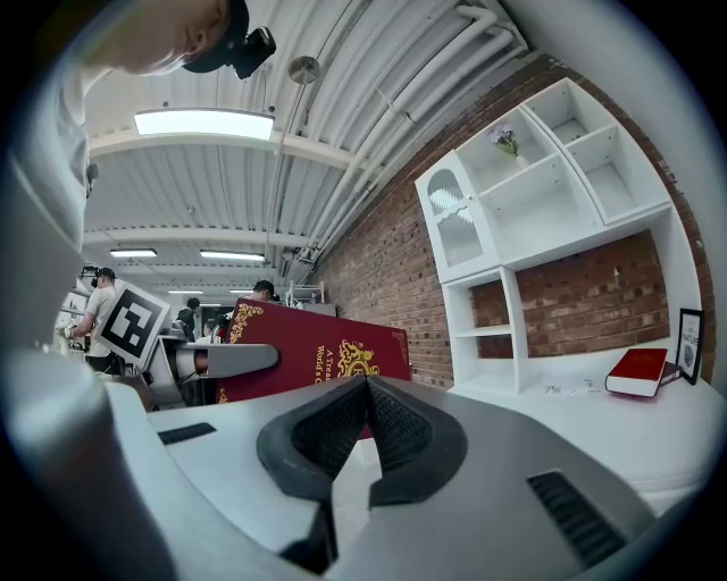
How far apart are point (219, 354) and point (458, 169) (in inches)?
41.18

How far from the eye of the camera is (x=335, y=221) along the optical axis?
221.4 cm

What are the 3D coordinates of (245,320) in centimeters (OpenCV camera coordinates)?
(-13.9, 3.4, 17.3)

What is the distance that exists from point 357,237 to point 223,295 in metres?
4.666

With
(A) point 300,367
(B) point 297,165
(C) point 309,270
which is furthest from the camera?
(C) point 309,270

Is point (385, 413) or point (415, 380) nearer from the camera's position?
point (385, 413)

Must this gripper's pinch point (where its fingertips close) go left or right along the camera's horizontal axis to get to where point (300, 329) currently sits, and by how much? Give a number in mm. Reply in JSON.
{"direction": "left", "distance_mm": 76}

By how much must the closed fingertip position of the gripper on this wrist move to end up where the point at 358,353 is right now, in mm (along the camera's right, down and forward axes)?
(-5, 38, 134)

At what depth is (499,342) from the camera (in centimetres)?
77.9

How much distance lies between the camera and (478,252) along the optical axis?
0.636 metres

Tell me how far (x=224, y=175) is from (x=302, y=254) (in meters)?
1.861

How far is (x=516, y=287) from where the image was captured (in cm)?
64.2

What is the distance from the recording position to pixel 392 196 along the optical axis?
162.4 centimetres

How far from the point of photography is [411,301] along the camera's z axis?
4.577 ft

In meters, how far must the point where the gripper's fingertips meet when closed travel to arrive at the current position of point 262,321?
0.141

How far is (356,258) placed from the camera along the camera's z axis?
225.6 centimetres

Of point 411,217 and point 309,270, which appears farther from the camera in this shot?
point 309,270

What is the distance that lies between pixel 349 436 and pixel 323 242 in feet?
9.497

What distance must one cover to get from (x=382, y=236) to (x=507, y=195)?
1.273m

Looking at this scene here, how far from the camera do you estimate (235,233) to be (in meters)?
2.539

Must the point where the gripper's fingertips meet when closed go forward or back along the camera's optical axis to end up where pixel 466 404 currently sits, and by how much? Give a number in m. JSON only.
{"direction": "back", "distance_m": 0.042}

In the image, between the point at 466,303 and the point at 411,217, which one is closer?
the point at 466,303

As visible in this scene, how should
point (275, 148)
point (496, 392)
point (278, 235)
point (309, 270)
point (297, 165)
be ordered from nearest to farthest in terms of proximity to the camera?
1. point (496, 392)
2. point (275, 148)
3. point (297, 165)
4. point (278, 235)
5. point (309, 270)

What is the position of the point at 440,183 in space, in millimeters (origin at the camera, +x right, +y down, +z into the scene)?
(392, -575, 782)

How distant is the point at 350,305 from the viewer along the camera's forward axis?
7.787 ft

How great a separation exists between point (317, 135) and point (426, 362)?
7.651 ft

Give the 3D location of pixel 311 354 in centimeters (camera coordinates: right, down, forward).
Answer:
(-6.8, 8.0, 20.2)
